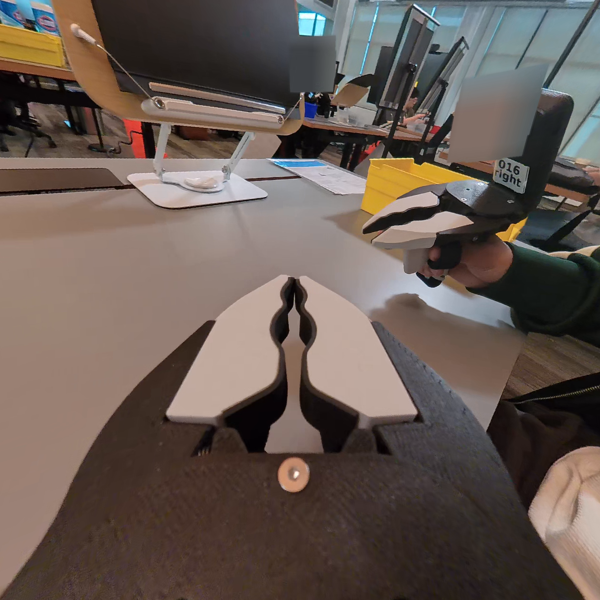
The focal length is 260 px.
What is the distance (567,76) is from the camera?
15.140ft

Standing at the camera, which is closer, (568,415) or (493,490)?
(493,490)

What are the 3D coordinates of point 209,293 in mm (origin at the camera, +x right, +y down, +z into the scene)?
(-97, -6, 281)

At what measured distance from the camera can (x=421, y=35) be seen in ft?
3.496

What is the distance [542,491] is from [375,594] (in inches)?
12.39

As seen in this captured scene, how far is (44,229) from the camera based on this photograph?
310mm

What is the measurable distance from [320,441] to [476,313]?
0.287 metres

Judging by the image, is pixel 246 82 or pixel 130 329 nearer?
pixel 130 329

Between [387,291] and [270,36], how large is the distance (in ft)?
1.405

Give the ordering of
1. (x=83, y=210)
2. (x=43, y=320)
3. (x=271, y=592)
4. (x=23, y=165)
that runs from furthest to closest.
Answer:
(x=23, y=165) → (x=83, y=210) → (x=43, y=320) → (x=271, y=592)

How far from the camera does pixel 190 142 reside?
3.704 m

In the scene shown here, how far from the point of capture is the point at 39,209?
1.126ft

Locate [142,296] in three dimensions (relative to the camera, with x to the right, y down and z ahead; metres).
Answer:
(-0.156, -0.004, 0.259)

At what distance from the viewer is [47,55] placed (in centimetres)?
112.7

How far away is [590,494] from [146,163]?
801 millimetres

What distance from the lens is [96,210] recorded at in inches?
14.47

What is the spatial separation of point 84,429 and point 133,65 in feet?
1.258

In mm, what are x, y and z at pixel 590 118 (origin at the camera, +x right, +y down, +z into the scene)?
(5120, -3198, 4597)

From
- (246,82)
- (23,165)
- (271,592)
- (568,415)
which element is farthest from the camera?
(23,165)

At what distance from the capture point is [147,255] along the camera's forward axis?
1.019ft

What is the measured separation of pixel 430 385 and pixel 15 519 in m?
0.201

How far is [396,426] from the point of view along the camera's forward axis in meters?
0.062
